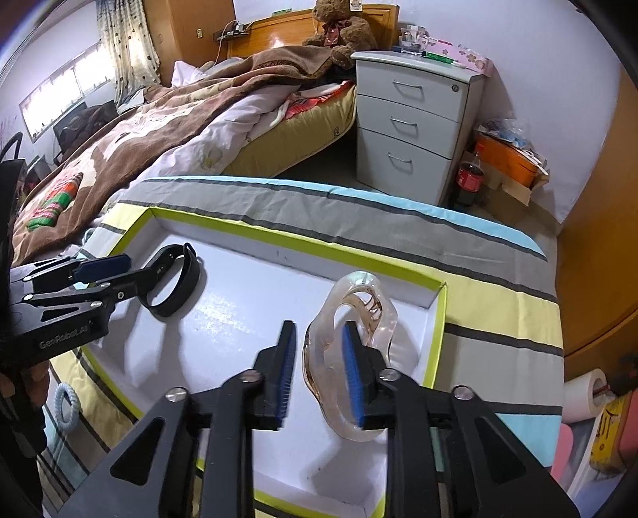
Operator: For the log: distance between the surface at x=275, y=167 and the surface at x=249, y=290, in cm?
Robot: 63.5 cm
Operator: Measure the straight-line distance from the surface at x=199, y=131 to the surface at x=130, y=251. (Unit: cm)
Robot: 49.5 cm
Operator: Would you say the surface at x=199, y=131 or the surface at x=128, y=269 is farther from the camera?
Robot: The surface at x=199, y=131
